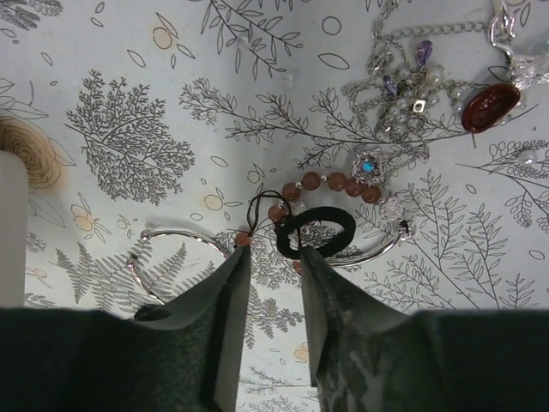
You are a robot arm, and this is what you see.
Q1. Give me the signed offset of the red oval stone from the camera along each of the axes x right, y down, z forward, in inches.
A1. (2.8, -1.4, 4.4)

